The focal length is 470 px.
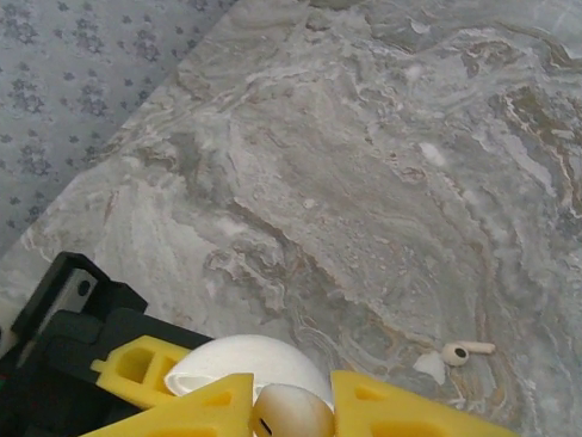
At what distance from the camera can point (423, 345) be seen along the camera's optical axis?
12.16 inches

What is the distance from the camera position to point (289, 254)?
39.9 centimetres

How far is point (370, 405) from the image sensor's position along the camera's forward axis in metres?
0.075

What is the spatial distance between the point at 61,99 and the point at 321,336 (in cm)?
51.0

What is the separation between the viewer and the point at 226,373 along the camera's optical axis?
0.121m

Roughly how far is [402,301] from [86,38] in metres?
0.557

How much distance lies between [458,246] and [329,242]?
0.336ft

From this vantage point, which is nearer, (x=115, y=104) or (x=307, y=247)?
(x=307, y=247)

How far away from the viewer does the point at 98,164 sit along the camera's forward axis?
2.027 feet

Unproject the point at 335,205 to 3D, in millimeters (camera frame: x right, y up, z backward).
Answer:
(39, 11, -407)

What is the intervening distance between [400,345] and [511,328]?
71mm

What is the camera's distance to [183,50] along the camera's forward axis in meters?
0.738

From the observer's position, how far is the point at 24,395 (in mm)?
144

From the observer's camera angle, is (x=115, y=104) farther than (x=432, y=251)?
Yes

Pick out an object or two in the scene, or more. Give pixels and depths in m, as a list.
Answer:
- earbuds (295,425): 0.079 m

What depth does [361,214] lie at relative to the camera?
0.390 metres

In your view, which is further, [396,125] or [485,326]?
[396,125]

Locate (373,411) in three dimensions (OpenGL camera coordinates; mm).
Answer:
(13, -30, -73)
